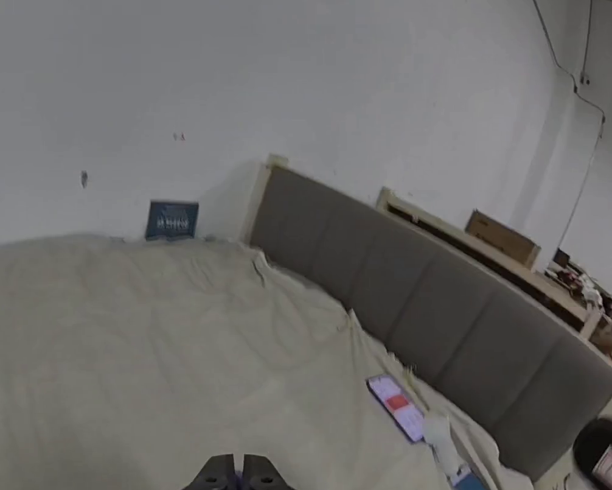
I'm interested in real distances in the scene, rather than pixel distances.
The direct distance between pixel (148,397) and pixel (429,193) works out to 2124 millimetres.
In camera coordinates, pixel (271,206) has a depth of 1132 millimetres.
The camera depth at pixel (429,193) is 2197 millimetres.
